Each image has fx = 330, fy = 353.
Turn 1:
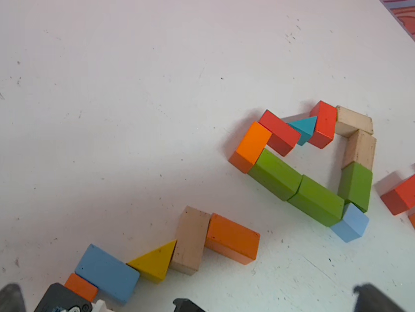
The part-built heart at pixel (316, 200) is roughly 17 cm across.
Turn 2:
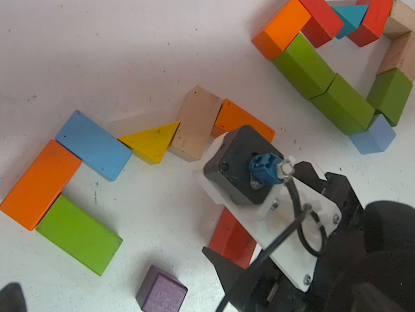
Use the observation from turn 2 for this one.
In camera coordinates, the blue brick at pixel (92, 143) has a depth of 27 cm.
